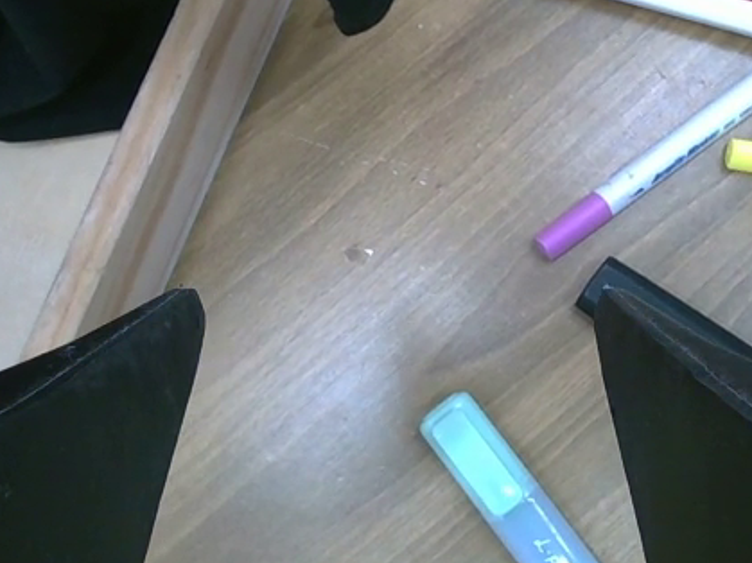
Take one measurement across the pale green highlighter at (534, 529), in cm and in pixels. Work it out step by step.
Real size ≈ 2.3 cm
Opposite edges: (508, 550), (559, 511)
Apparent size = √((559 − 508)² + (550 − 511)²) = 64 px
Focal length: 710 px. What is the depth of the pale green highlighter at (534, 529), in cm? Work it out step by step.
Distance = focal length × real size / apparent size = 710 × 2.3 / 64 = 25.5 cm
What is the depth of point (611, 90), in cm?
29.0
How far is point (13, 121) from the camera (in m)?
0.29
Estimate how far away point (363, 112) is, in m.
0.30
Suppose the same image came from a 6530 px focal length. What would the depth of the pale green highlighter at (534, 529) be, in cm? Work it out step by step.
Distance = focal length × real size / apparent size = 6530 × 2.3 / 64 = 234.7 cm
